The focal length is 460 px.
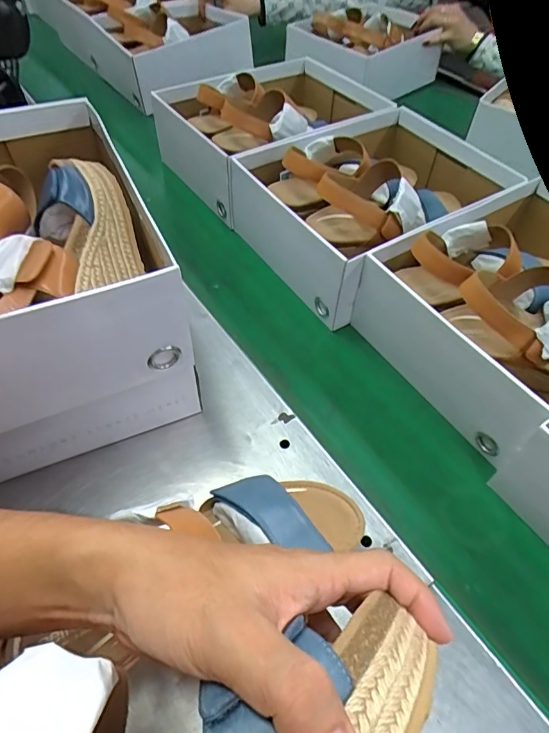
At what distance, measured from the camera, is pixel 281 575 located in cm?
18.7

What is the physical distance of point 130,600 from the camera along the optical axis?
0.171 metres

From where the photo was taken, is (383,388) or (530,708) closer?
(530,708)

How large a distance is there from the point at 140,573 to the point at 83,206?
0.993 feet

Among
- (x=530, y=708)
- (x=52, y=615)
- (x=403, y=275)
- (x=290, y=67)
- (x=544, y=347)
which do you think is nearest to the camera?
(x=52, y=615)

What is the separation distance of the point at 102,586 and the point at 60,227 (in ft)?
1.005

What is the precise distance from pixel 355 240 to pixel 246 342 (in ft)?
0.583

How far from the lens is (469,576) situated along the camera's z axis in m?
0.394

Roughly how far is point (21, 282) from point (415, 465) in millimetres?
376

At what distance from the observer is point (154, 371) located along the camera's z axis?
35.9cm

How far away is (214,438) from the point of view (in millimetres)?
457

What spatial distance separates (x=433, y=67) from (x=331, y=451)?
946mm

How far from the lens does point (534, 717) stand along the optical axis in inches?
12.85

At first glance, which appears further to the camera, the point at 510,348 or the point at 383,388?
the point at 383,388

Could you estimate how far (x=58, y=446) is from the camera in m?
0.414

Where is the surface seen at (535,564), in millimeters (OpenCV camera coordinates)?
(225, 170, 397)

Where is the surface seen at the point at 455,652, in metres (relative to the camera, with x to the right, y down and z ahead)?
(0.136, 0.215, 0.347)

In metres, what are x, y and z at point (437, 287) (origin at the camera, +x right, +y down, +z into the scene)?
(0.176, -0.086, 0.499)

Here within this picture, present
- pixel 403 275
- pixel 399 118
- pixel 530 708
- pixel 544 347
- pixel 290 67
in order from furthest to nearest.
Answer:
pixel 290 67
pixel 399 118
pixel 403 275
pixel 544 347
pixel 530 708

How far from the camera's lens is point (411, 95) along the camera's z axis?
1.027 meters

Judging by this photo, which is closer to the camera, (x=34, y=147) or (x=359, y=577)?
(x=359, y=577)

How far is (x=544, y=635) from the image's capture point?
14.43 inches

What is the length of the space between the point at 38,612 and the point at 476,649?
0.316 m
